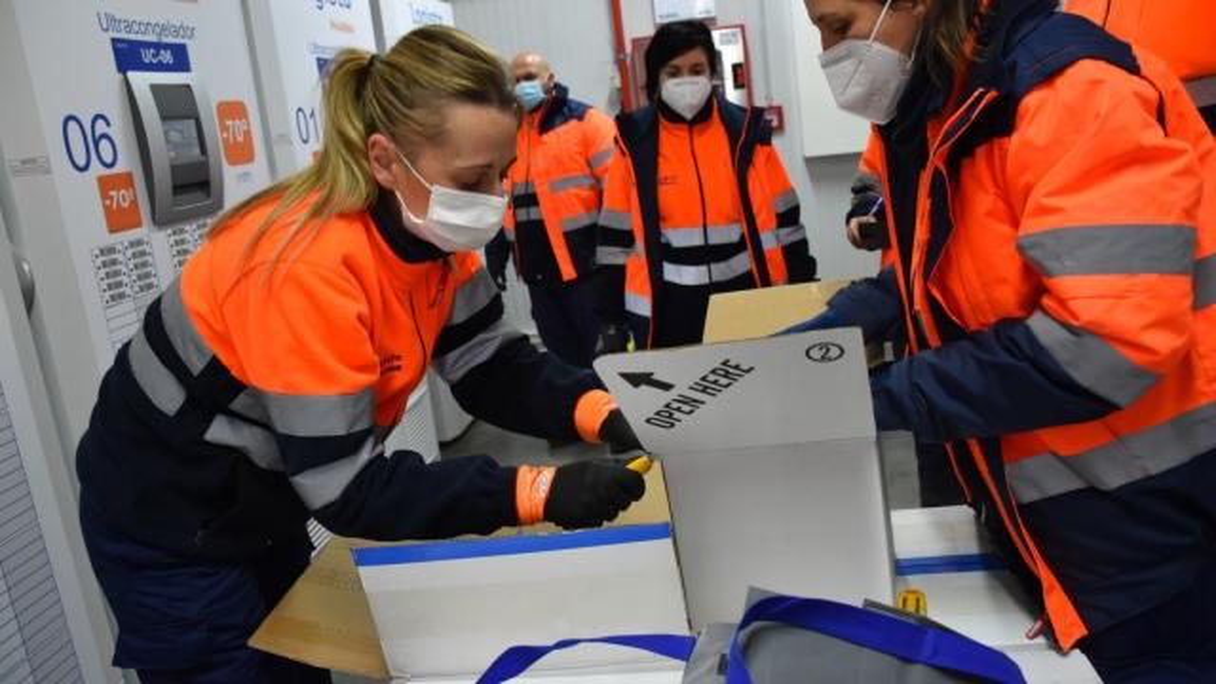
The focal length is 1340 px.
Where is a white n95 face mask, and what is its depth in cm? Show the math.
Pixel: (455, 215)
Opposite edges: (398, 200), (500, 227)
Apparent size = sqrt((500 - 398)^2 + (227 - 200)^2) = 106 px
True size: about 14.0 cm
Distance = focal length * true size / apparent size = 1340 * 14.0 / 106 = 177.0 cm
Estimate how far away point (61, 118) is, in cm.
227.5
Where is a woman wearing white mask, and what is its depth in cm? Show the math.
Pixel: (692, 204)
Opposite edges: (673, 344), (707, 29)
Apparent size = sqrt((707 - 673)^2 + (344 - 29)^2) = 317 px
True size: about 80.0 cm
Distance = focal length * true size / apparent size = 1340 * 80.0 / 317 = 338.2 cm
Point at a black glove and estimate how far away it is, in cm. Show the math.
Pixel: (591, 493)
Opposite edges: (546, 506), (643, 479)
Apparent size = sqrt((643 - 546)^2 + (506 - 479)^2) = 101 px
True size: about 12.2 cm
Distance = focal length * true size / apparent size = 1340 * 12.2 / 101 = 161.9 cm
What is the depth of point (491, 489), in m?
1.651
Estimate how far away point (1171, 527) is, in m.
1.498
